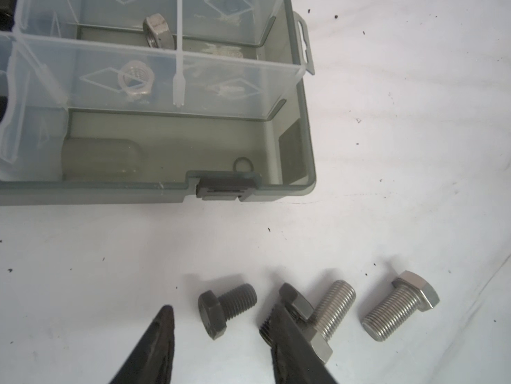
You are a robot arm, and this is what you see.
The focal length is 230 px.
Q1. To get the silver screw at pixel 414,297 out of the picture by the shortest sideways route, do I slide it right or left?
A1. right

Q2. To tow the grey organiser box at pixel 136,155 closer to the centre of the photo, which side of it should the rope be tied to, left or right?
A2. right

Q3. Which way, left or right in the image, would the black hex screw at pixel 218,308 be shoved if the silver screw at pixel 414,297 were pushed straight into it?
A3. left

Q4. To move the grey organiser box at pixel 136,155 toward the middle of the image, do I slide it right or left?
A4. right

